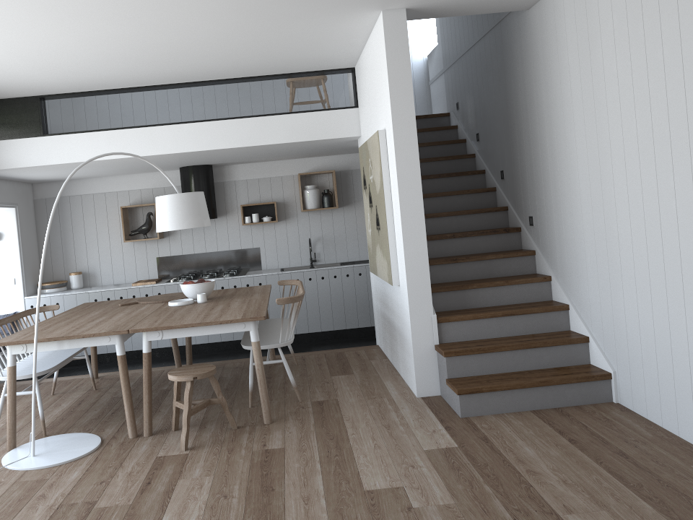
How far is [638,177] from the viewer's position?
3.78m

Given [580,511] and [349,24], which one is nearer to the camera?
[580,511]

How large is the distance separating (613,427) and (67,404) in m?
4.19

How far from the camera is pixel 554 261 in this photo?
200 inches

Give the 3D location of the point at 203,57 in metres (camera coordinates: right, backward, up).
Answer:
(-1.23, -5.32, 1.74)

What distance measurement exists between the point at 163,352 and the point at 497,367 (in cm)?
450

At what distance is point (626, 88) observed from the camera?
3.79 meters

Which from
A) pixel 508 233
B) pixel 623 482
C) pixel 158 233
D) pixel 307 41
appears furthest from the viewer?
pixel 158 233

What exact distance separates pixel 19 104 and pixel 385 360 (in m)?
4.36

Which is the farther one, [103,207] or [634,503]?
[103,207]

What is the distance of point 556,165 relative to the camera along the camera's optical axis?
4839 mm

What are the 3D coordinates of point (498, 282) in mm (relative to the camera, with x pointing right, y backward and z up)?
(1182, -5092, -168)

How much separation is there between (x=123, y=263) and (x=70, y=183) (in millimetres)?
1236

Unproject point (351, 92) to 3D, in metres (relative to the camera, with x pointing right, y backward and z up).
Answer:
(0.04, -6.42, 1.71)

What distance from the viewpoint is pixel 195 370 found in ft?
14.0

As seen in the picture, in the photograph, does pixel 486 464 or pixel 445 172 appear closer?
pixel 486 464

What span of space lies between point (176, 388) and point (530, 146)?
334 cm

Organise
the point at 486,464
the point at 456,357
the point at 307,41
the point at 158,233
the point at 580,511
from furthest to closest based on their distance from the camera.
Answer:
the point at 158,233 > the point at 307,41 > the point at 456,357 > the point at 486,464 > the point at 580,511

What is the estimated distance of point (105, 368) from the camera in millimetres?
7301

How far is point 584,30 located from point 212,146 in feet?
11.7

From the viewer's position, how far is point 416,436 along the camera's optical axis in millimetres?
4012

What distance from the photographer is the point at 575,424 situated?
4024 mm

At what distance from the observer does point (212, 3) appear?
4.01 meters
